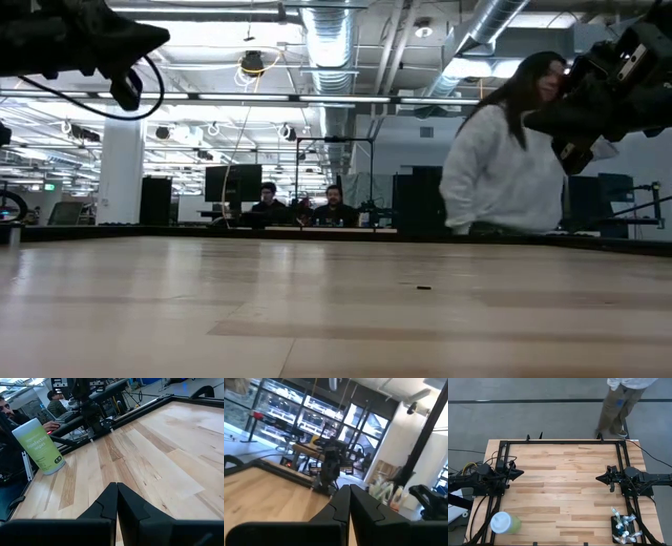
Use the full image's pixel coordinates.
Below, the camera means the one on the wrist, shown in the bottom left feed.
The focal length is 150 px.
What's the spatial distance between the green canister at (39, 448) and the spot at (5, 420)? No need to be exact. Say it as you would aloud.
twenty-four centimetres
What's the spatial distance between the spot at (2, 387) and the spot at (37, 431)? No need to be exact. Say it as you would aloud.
five hundred seven centimetres
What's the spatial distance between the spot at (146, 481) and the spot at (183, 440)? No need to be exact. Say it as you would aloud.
seventeen centimetres
